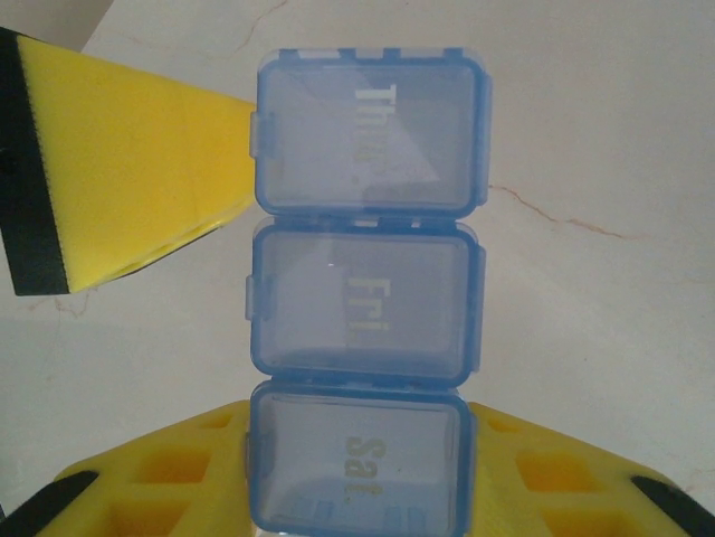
- is point (29, 385) further away than 30 cm from cam
= Yes.
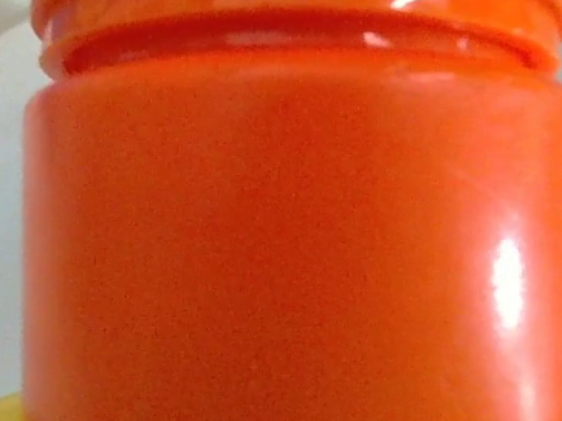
- is point (530, 68) further away than 3 cm from cam
= Yes.
